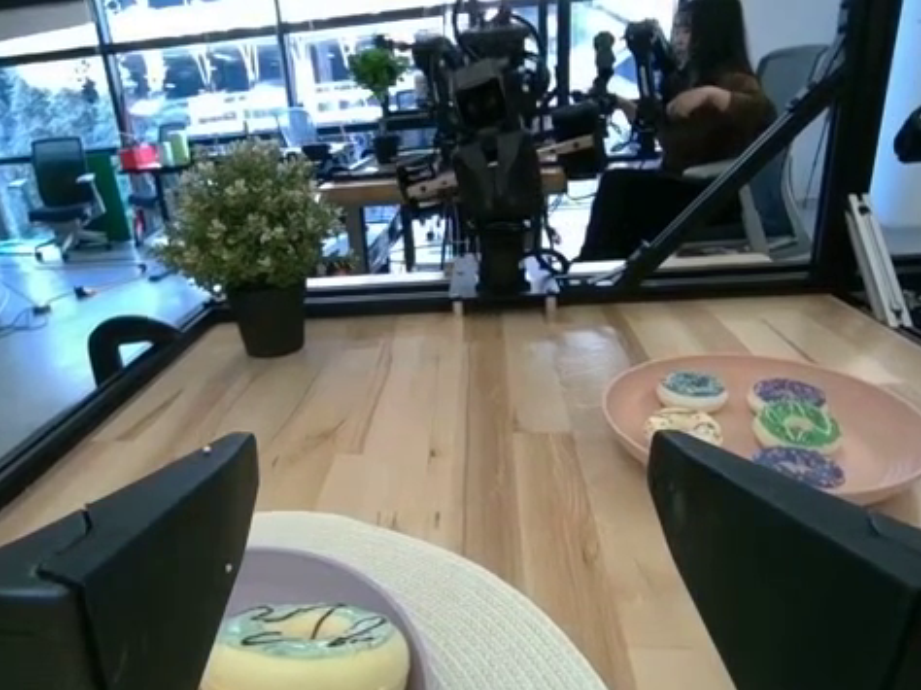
Lateral shift needed to align the end effector with the green mini donut at pixel (795, 424), in centimetres? Roughly is fine. Answer in a sentence. Answer: Compared with the fingertips, the green mini donut at pixel (795, 424) sits off to the side by 24 cm to the right.
Measured only along the gripper's pointing direction, how far away from the fingertips is the pink plate at pixel (886, 455), in centimetres? Roughly is fine. Answer in a sentence. Answer: Along the gripper's pointing direction, the pink plate at pixel (886, 455) lies ahead of the fingertips by 24 cm.
Say whether the arm needs to shift left or right to align with the pink plate at pixel (886, 455). Answer in a sentence. Answer: The side of the gripper that the pink plate at pixel (886, 455) is on is the right.
